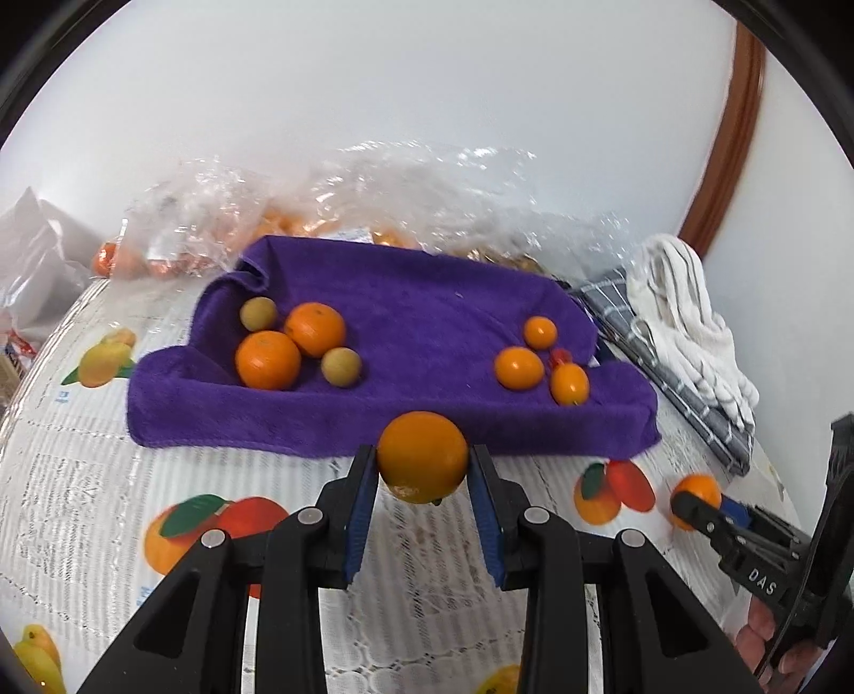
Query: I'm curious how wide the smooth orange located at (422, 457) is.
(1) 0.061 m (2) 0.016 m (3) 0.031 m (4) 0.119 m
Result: (3) 0.031 m
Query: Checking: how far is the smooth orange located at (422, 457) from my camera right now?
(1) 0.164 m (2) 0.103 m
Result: (2) 0.103 m
